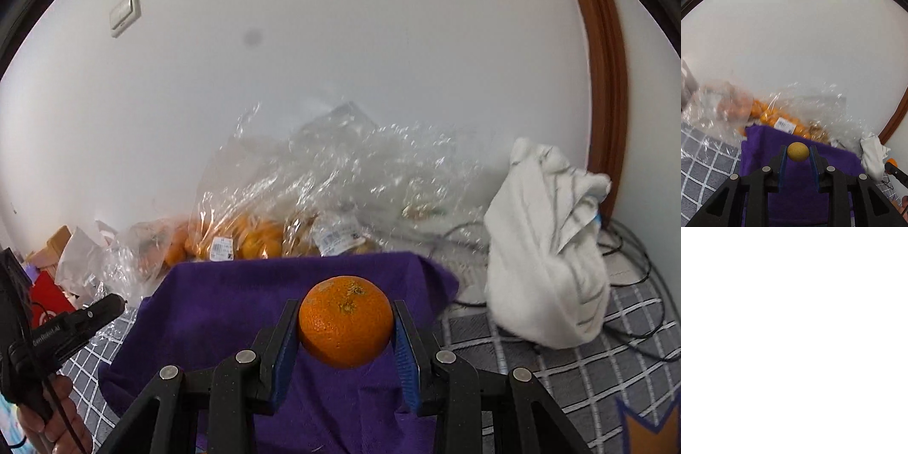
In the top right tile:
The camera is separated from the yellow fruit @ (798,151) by 108 mm.
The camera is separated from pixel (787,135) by 265 mm.
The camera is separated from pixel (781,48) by 309 mm.
